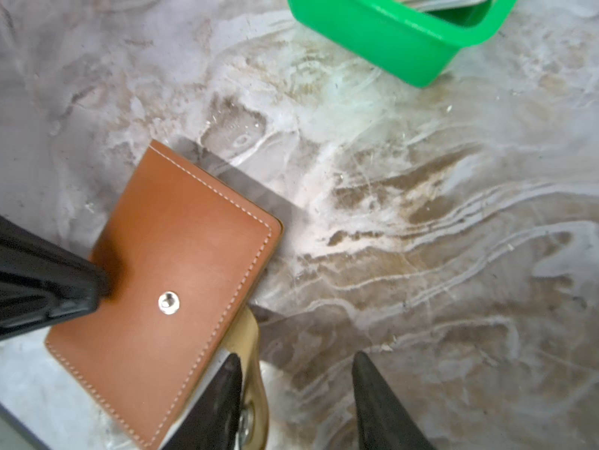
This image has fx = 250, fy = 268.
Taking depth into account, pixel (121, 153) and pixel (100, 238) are 4.7 centimeters apart.
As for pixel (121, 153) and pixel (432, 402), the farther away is pixel (121, 153).
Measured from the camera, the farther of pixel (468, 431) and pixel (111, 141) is pixel (111, 141).
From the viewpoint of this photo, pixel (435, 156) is 11.4 centimeters away.
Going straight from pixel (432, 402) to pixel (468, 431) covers 1.6 centimeters.
